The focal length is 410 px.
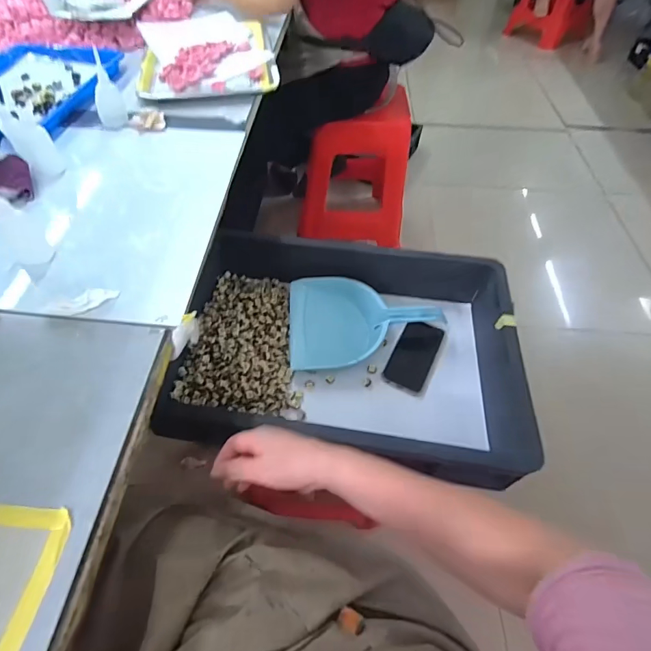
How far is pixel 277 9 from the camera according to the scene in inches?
36.74

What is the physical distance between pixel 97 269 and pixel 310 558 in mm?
402

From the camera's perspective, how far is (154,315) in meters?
0.428

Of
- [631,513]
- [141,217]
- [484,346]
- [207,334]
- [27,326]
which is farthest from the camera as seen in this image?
[631,513]

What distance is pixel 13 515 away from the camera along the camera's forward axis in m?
0.298

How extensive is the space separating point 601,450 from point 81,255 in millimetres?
1372

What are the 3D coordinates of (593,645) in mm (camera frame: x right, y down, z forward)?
(138, 167, 224)

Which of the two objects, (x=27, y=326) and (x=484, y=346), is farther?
(x=484, y=346)

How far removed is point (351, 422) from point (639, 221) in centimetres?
159.9

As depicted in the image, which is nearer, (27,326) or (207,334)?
(27,326)

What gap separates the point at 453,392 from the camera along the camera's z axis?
0.746 meters

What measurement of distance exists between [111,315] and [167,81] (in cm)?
55.1

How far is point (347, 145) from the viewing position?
132.5cm

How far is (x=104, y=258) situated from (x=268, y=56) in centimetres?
59.8

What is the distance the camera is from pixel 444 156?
6.232 ft

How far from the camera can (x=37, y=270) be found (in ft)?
1.495

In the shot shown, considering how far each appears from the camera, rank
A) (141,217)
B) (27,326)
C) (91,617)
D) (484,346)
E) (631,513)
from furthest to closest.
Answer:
(631,513), (484,346), (141,217), (27,326), (91,617)

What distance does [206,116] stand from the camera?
682 millimetres

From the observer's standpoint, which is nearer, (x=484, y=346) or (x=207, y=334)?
(x=207, y=334)

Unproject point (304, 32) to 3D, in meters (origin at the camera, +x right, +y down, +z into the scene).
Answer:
(-0.060, -0.759, 1.058)

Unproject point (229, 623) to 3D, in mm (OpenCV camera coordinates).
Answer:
(-86, 262, 347)

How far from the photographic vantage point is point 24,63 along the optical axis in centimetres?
77.5

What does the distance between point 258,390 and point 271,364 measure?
61mm
